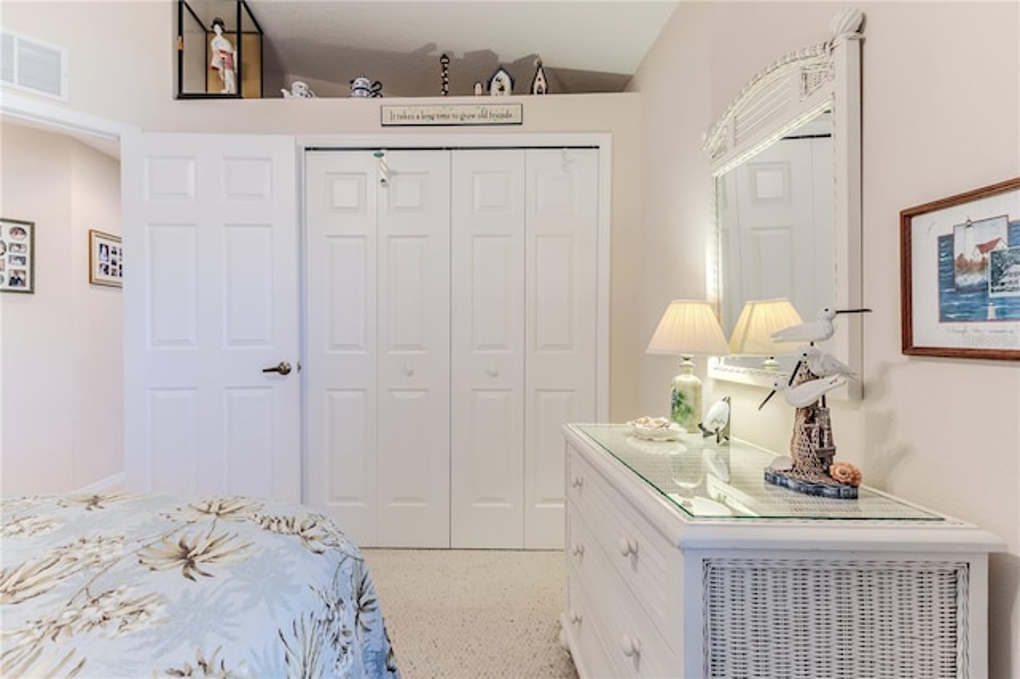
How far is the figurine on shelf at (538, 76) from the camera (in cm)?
255.9
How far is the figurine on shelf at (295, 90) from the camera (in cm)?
256.1
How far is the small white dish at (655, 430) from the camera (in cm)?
145.7
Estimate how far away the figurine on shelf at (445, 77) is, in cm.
260.9
